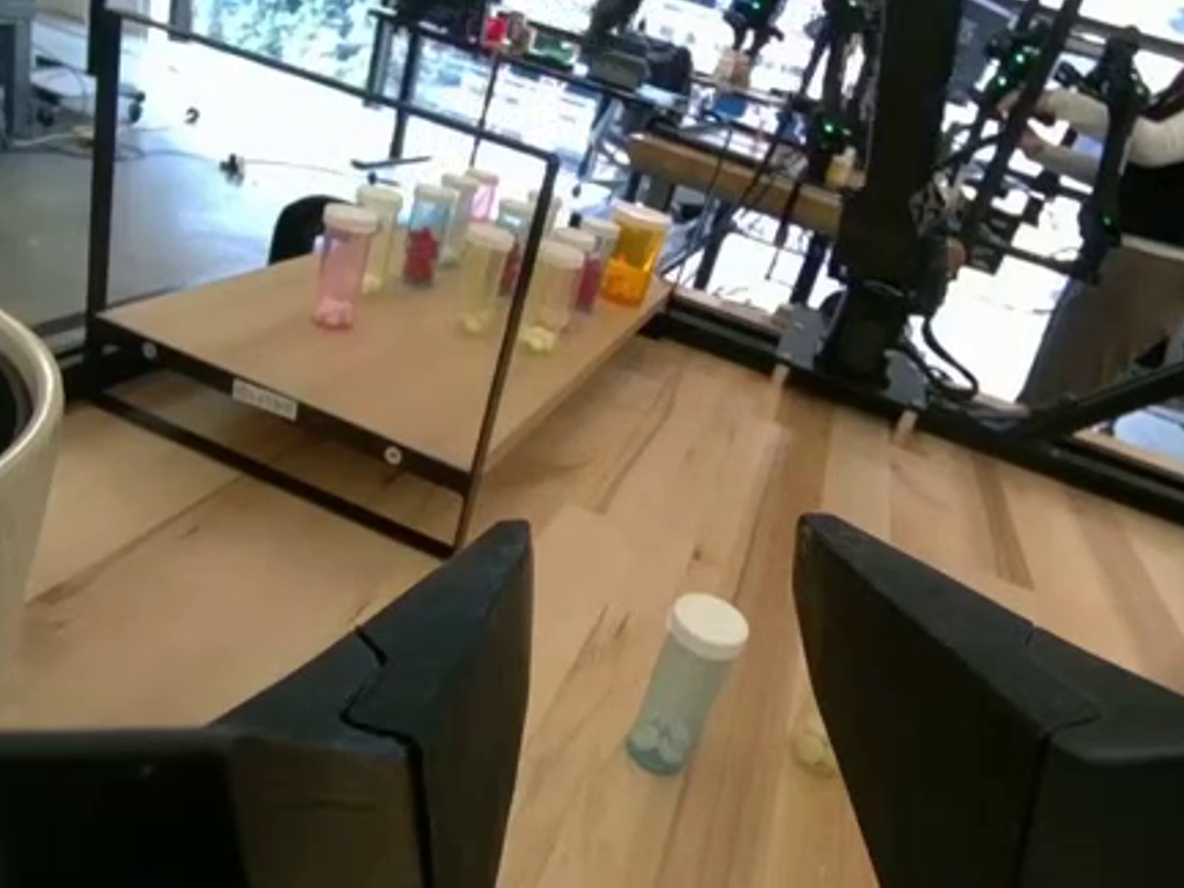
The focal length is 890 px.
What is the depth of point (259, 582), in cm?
35.2
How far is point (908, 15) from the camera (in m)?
0.563
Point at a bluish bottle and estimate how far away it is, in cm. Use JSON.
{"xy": [683, 683], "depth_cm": 30.4}
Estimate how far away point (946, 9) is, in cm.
54.9
